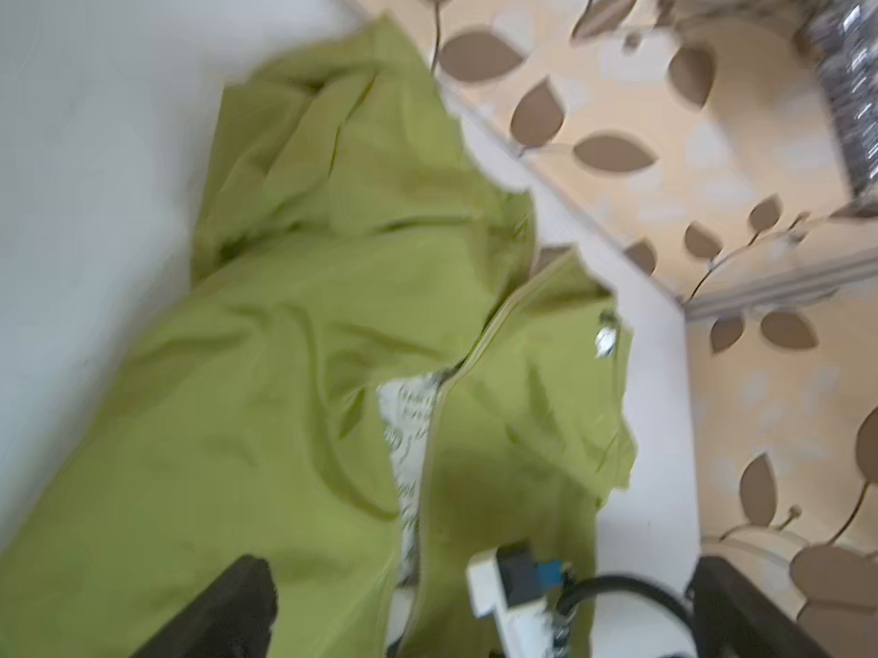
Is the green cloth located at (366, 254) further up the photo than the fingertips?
yes
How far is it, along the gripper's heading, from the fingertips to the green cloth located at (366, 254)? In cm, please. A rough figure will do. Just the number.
25
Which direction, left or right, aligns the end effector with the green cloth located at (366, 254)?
left
